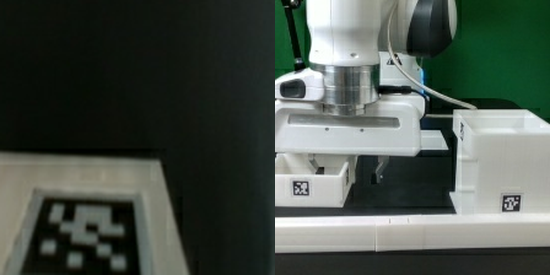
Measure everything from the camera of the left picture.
Operator: what is distance of the marker tag at pixel (85, 237) to the camera
In metres, please.
Robot: 0.058
Operator: what is distance of point (225, 103) to the camera
In metres, please.
Robot: 0.086
Operator: what is distance of point (259, 71) to the camera
In metres, please.
Robot: 0.085
Operator: what is distance of point (249, 141) to the camera
In metres, please.
Robot: 0.088
Operator: what is distance of point (272, 125) to the camera
In metres, please.
Robot: 0.088
Operator: what is distance of point (53, 169) to the camera
In metres, please.
Robot: 0.079
